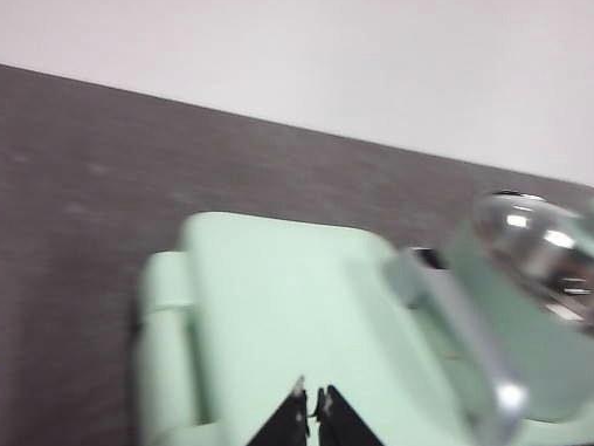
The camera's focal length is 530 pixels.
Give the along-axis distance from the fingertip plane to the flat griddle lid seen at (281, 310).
18.0 cm
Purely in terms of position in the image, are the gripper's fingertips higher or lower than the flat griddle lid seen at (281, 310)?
lower
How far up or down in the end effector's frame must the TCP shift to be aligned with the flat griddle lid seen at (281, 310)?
down 5.7 cm
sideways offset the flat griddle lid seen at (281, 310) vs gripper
left 2.0 cm
